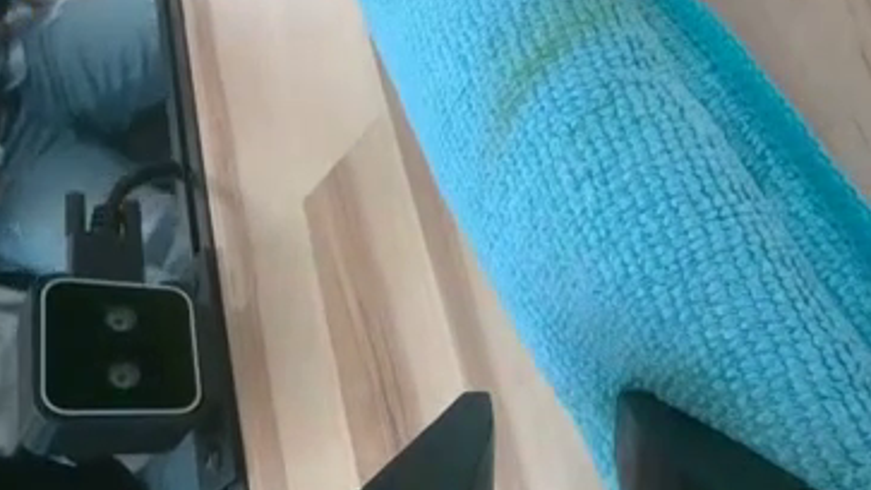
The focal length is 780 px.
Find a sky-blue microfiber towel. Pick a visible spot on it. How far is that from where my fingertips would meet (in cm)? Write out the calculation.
Where the fingertips would meet: pixel (556, 417), depth ≈ 10.9 cm
Sky-blue microfiber towel: pixel (704, 277), depth ≈ 10.1 cm
Ahead = object depth − fingertip depth = 10.1 − 10.9 = -0.8 cm
Right of the fingertips ≈ 1.9 cm
Down from the fingertips ≈ -1.9 cm
Distance = √(ahead² + right² + down²) = √((-0.8)² + 1.9² + (-1.9)²) = 2.8 cm
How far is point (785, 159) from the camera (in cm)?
11.6
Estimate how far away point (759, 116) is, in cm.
12.0
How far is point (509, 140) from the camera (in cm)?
12.6
